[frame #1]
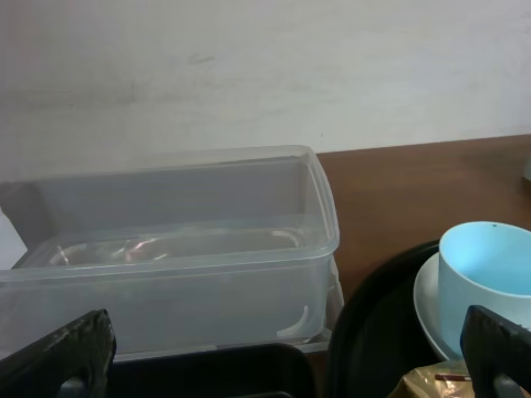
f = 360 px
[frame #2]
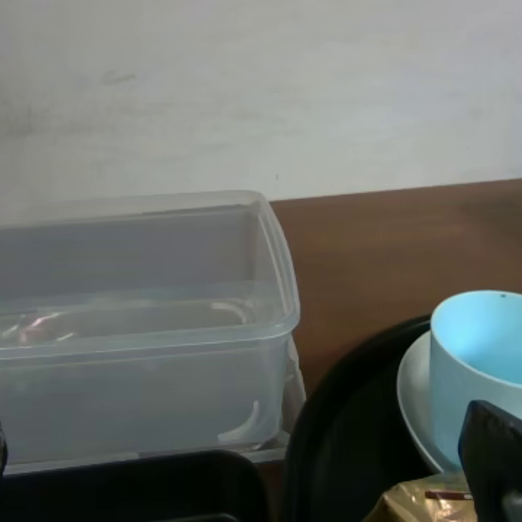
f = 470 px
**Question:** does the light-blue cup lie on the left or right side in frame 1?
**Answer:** right

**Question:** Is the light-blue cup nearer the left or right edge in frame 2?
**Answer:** right

